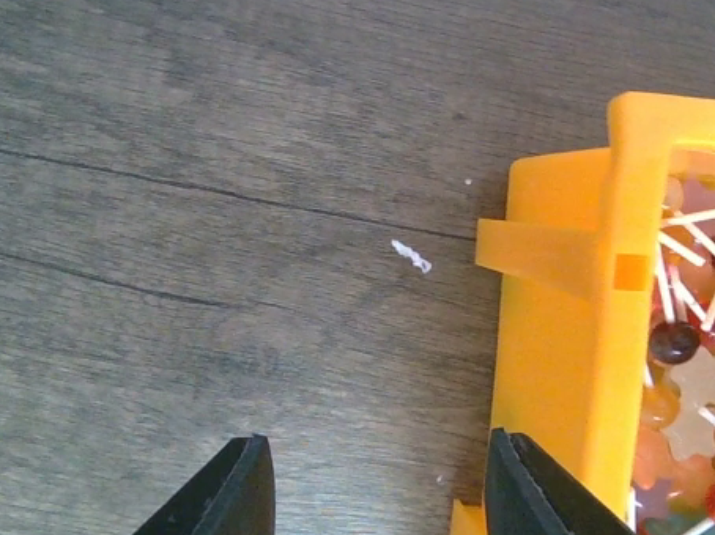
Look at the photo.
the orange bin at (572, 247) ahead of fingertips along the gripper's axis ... 4.5cm.
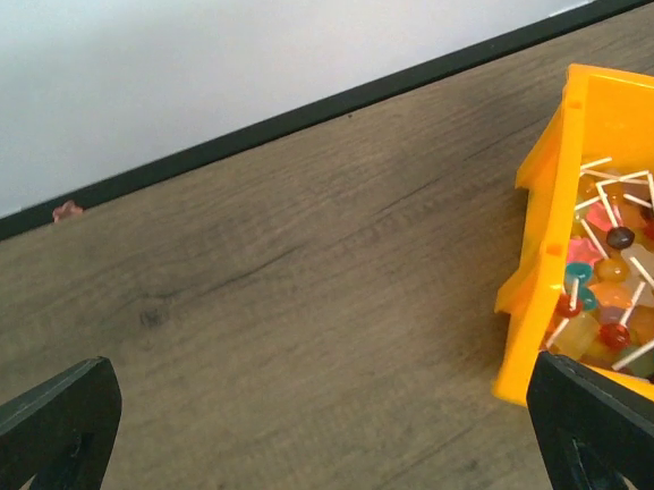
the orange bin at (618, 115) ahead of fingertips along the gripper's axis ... 18.1cm.
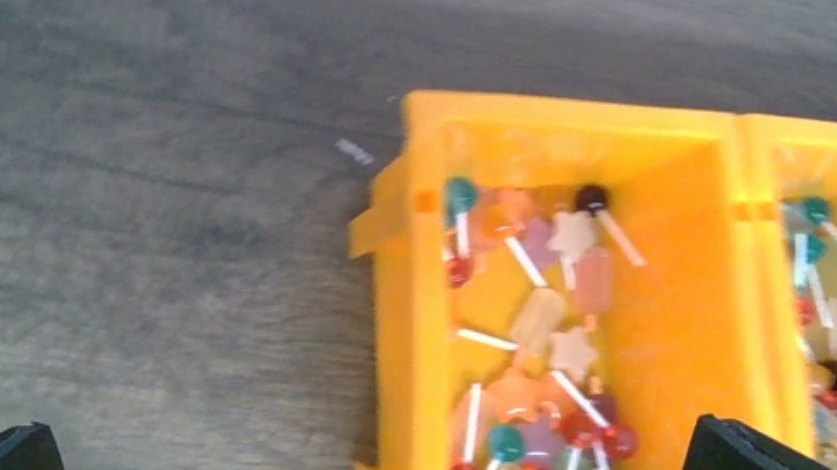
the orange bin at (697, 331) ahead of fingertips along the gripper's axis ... 12.2cm.
